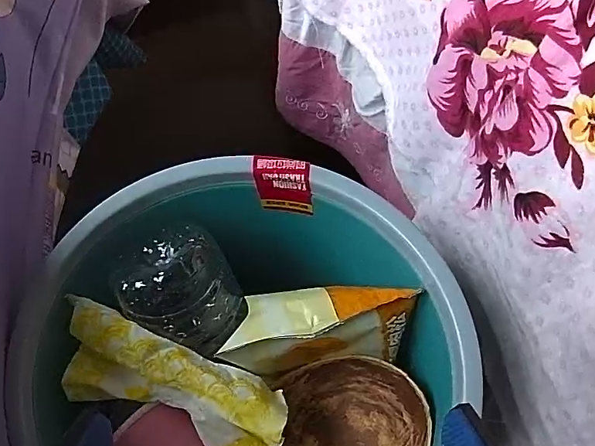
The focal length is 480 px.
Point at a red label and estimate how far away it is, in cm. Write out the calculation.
Pixel: (282, 185)
Endpoints: (254, 186), (311, 186)
Span in pixels = 311 - 254 = 57 px
Real span ≈ 3.1 cm
Distance from the camera = focal length * real span / span in pixels = 480 * 3.1 / 57 = 26.1 cm
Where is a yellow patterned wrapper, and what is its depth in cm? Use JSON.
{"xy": [168, 380], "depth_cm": 24.1}
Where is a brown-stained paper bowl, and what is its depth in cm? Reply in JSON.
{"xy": [341, 442], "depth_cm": 26.8}
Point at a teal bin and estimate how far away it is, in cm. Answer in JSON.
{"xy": [447, 331], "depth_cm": 22.2}
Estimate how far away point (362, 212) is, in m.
0.243
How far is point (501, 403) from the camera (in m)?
0.276
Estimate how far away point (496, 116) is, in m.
0.211
